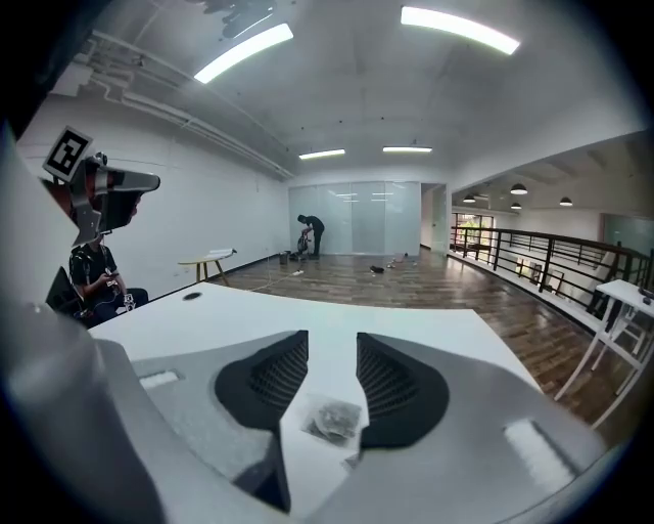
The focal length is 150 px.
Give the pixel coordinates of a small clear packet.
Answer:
[331, 419]

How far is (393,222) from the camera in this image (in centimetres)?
421.3

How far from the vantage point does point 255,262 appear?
146.66 inches

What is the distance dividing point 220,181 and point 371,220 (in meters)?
3.866

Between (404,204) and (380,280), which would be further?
(404,204)

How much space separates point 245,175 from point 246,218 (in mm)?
1039

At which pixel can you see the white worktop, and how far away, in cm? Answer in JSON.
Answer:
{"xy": [308, 307], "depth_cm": 34.7}

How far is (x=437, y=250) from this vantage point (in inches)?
172.65

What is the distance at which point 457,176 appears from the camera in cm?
322.5

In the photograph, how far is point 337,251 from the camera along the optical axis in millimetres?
4740

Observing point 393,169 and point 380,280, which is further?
point 393,169

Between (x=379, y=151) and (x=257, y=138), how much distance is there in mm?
3329

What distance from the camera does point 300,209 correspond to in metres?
4.736

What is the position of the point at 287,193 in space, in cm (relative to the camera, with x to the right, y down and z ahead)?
(-145.4, -220.2, 473.2)

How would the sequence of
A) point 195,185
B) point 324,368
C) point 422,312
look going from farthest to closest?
1. point 195,185
2. point 422,312
3. point 324,368

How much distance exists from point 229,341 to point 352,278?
2.443 m

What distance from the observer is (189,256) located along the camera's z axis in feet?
6.713

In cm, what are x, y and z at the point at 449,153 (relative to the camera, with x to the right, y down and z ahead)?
(342.8, -316.6, 332.5)

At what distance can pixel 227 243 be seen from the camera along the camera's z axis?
283.5 centimetres
